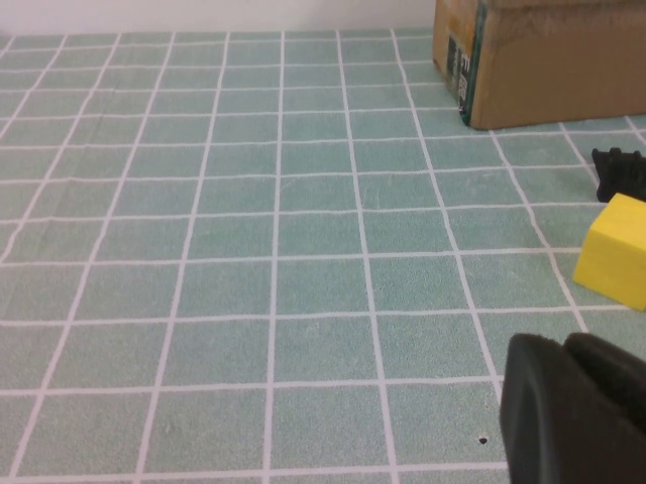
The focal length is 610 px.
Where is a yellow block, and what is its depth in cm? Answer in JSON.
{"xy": [611, 266], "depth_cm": 28.9}
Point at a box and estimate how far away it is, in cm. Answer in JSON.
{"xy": [521, 63], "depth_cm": 38.4}
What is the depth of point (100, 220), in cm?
35.0
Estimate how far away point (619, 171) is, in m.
0.354
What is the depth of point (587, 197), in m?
0.359
